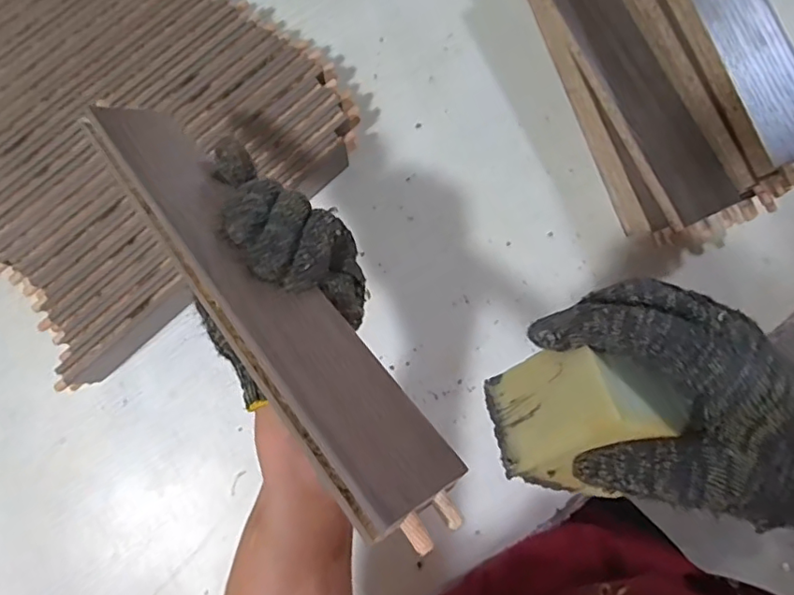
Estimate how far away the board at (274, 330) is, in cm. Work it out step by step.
Opposite edges: (98, 106), (453, 529)
Actual span ≈ 27.6 cm
Span in pixels = sqrt((453 - 98)^2 + (529 - 106)^2) = 552 px
Focal length ≈ 570 px
Distance = focal length * actual span / span in pixels = 570 * 27.6 / 552 = 28.5 cm
